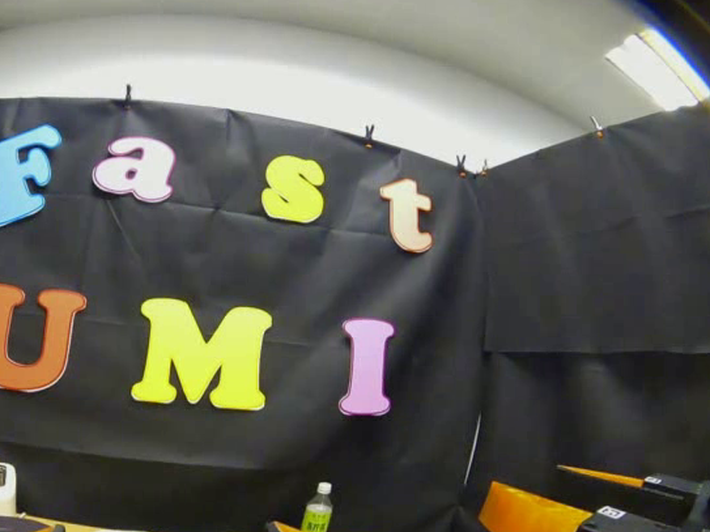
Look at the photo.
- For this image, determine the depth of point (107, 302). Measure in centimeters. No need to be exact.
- 86 centimeters.
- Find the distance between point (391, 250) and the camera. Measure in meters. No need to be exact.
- 1.24 meters.
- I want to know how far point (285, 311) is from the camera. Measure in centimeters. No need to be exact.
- 106 centimeters.
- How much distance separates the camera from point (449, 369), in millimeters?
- 1143 millimeters.
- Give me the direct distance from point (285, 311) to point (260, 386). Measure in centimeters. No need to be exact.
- 23 centimeters.
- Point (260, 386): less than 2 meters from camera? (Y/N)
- Y.
